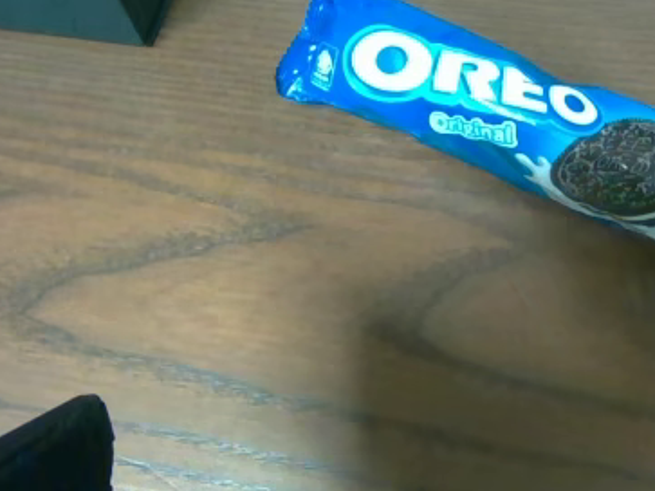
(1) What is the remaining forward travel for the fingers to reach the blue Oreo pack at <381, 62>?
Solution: about 13.9 cm
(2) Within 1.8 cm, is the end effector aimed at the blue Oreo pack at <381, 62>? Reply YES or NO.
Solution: NO
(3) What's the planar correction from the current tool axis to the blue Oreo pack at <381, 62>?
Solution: left by 0.3 cm / up by 3.8 cm
